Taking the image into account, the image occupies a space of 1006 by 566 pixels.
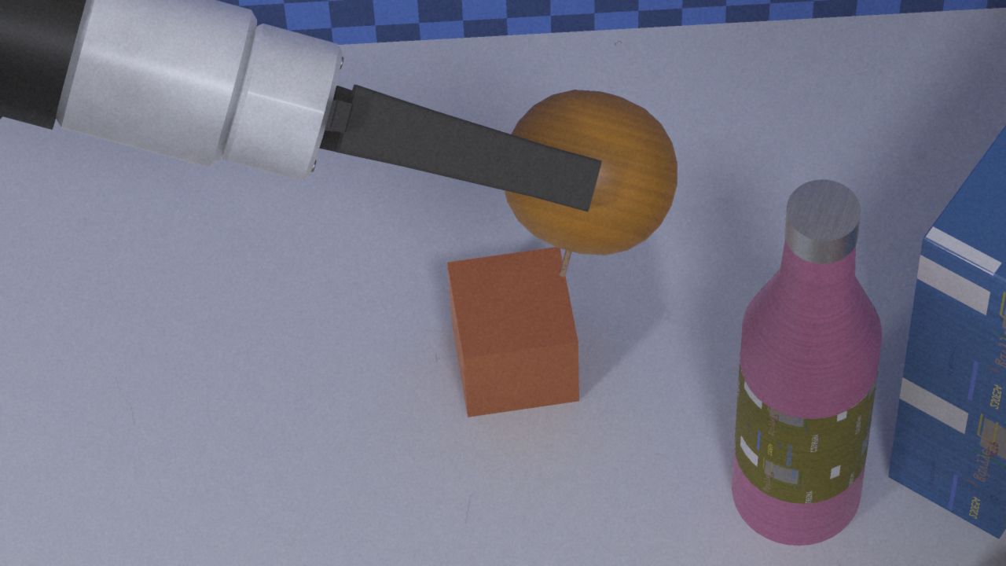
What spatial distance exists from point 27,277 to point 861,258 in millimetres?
405

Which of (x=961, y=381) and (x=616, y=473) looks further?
(x=616, y=473)

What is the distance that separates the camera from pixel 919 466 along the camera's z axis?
58.95 inches

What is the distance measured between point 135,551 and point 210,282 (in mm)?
149

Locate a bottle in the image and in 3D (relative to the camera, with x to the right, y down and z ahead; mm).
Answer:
(807, 377), at (129, 40, 1385)

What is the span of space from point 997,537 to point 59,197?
48.8cm

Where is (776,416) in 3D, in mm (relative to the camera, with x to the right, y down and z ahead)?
(118, 57, 1414)

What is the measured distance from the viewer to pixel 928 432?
1.47m

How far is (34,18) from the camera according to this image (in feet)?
3.91

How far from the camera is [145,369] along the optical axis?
1566 millimetres

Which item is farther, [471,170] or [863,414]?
[863,414]

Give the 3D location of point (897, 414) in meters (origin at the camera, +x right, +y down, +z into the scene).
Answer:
(0.185, 0.062, 1.541)

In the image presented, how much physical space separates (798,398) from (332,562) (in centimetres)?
24.6

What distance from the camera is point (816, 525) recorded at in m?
1.49

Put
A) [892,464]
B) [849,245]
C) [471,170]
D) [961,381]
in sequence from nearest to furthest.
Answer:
[471,170], [849,245], [961,381], [892,464]

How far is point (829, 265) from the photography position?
1.34m

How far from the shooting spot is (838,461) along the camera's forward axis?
1.45 meters

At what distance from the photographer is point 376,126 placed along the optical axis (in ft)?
3.90
